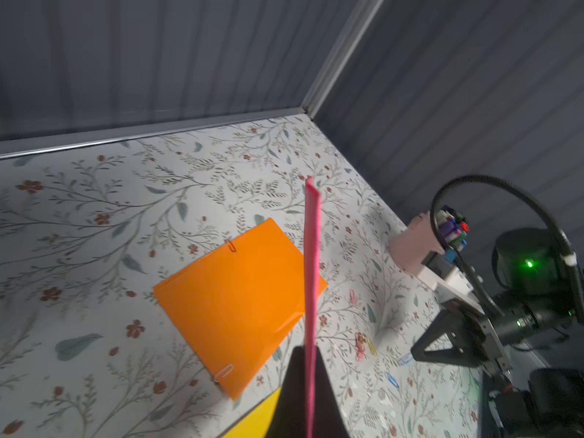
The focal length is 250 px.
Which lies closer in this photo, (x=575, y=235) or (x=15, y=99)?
(x=15, y=99)

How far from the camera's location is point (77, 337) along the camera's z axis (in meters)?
0.244

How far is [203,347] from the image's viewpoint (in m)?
0.286

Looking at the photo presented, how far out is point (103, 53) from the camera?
0.328 metres

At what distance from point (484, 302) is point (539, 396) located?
233mm

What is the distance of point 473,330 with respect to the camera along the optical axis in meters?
0.324

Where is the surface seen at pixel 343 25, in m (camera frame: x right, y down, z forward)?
(0.131, -0.459, 0.616)

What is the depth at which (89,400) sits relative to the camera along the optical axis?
225 mm

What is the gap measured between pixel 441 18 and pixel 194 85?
54.8cm

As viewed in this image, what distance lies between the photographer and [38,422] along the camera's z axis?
8.14 inches

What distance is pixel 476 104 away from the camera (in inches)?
21.27

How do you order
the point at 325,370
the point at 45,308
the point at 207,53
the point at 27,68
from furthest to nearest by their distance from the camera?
the point at 207,53, the point at 27,68, the point at 45,308, the point at 325,370

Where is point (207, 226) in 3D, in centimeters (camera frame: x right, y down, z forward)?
(-12.5, 1.0, 37.4)

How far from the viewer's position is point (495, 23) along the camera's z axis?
48.0cm

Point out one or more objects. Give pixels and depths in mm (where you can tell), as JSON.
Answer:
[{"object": "orange document", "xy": [234, 300], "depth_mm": 332}, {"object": "white clip", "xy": [225, 373], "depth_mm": 281}, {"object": "magenta pink document", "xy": [312, 265]}, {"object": "orange clip", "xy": [231, 245], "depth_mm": 374}]

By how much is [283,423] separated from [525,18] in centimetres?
72.8

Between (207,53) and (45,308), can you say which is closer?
(45,308)

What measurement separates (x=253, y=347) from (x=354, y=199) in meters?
0.411
